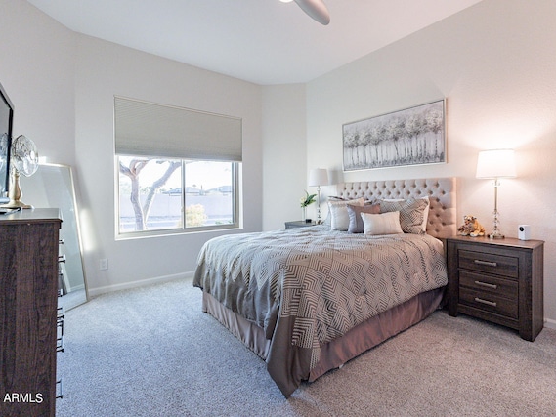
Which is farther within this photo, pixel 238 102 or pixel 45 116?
pixel 238 102

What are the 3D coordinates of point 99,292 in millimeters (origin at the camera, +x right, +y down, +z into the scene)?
(-2128, 1002, 3507)

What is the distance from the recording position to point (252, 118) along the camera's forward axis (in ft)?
15.7

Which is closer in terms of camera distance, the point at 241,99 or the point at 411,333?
the point at 411,333

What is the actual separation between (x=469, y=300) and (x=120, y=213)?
4.06 m

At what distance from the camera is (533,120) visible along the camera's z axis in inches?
97.6

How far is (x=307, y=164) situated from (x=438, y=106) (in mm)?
2091

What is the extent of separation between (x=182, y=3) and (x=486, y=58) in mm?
2956

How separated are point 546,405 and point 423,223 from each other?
1.72m

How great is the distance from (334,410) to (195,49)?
397 centimetres

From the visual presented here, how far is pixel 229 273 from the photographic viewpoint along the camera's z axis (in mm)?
2267

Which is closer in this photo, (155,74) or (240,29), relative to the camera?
(240,29)

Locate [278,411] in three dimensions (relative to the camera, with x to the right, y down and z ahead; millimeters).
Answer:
(2, 1080, 1538)

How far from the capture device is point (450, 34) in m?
2.98

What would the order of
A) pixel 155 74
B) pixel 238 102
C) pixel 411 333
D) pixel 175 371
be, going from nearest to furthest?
pixel 175 371 < pixel 411 333 < pixel 155 74 < pixel 238 102

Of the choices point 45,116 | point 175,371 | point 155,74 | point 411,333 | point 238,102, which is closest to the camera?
point 175,371

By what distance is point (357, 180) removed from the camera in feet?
13.2

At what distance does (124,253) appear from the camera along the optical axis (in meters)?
3.72

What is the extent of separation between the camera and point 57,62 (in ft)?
10.4

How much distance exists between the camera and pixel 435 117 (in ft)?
10.2

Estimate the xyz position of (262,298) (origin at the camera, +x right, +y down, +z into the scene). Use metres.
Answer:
(-0.10, 0.58, 1.88)

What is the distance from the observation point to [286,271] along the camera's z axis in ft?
5.84

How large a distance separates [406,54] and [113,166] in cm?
380
